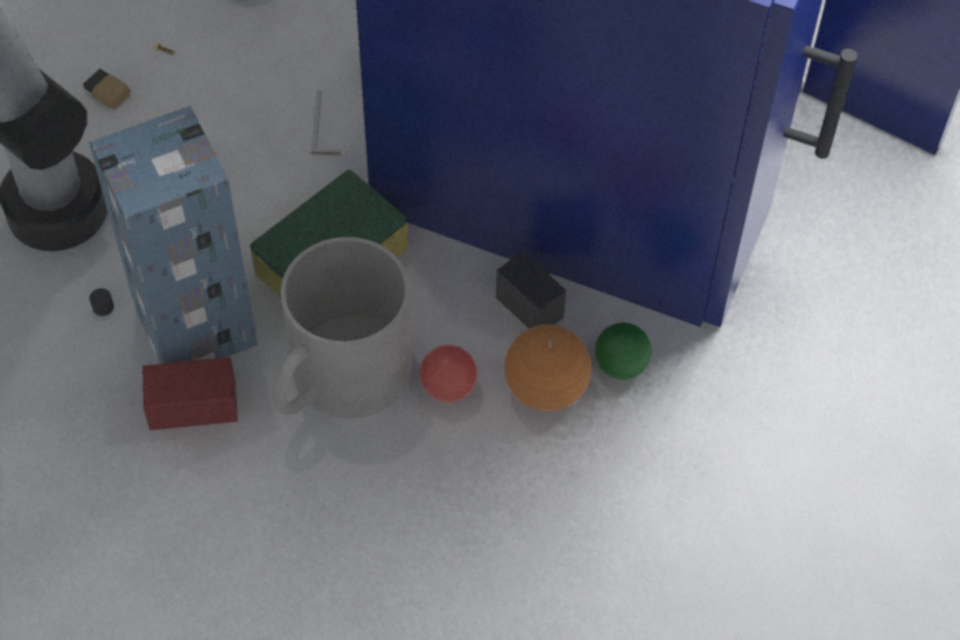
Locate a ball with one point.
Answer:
[448, 373]

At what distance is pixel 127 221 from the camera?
119.4 cm

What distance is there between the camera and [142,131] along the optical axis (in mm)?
1227

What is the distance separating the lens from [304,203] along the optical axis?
1406mm

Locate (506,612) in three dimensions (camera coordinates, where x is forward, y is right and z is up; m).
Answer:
(1.272, 0.018, -0.203)

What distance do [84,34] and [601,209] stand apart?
19.79 inches

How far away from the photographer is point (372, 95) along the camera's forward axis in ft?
4.354

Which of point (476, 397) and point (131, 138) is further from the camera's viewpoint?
point (476, 397)

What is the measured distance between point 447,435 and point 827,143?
13.66 inches

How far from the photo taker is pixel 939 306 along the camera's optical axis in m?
1.411

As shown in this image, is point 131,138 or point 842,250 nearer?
point 131,138

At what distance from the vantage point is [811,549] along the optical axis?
51.20 inches

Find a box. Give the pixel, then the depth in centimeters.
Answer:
(177, 237), 123.2 centimeters

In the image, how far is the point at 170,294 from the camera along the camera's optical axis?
4.202 ft

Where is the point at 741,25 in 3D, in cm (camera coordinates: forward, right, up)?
(111.4, 15.9, 17.9)

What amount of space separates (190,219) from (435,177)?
22.8 centimetres

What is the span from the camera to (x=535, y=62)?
122.2 cm

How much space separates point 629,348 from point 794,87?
0.730 ft
